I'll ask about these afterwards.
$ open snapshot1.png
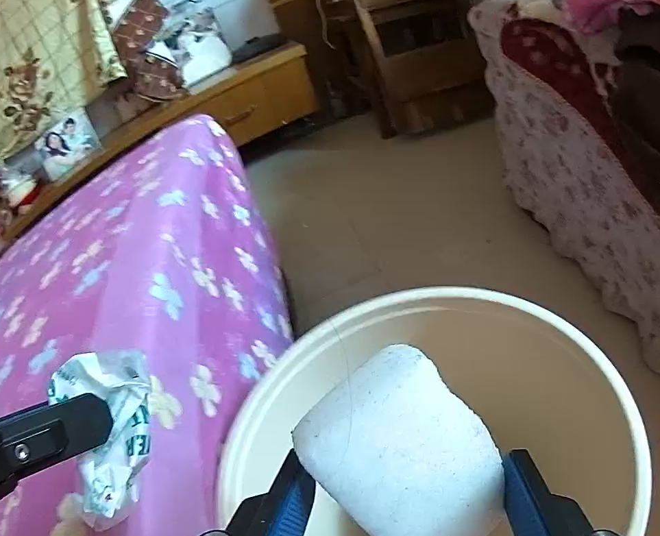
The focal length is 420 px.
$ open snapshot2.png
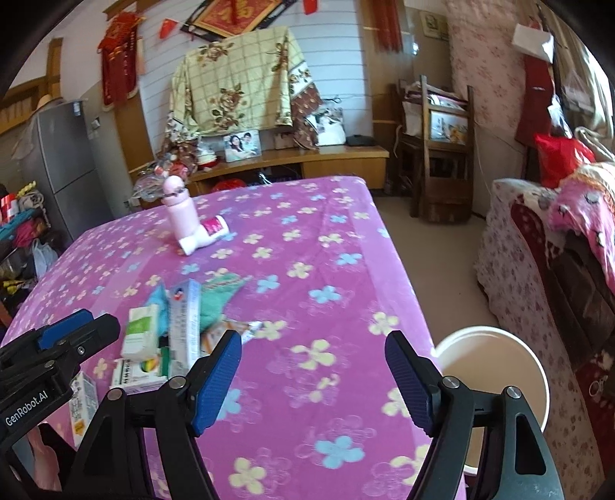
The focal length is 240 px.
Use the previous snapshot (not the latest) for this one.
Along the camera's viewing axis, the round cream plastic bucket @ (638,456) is 6 inches out.
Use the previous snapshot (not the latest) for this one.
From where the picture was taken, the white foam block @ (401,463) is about 4 inches away.
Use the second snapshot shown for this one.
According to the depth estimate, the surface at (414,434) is 7 inches from the camera.
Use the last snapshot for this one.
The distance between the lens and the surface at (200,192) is 55 inches.
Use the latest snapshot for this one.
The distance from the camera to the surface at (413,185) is 52 inches.
